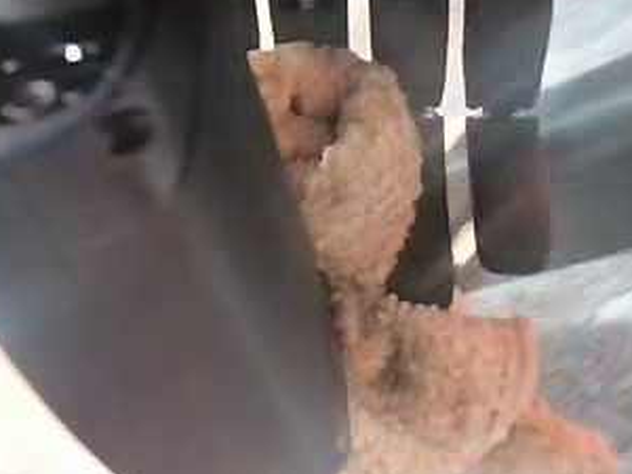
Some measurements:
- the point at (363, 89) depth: 3 inches
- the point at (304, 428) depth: 3 inches
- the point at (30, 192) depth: 2 inches
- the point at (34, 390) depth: 3 inches
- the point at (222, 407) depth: 3 inches
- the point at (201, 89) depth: 2 inches
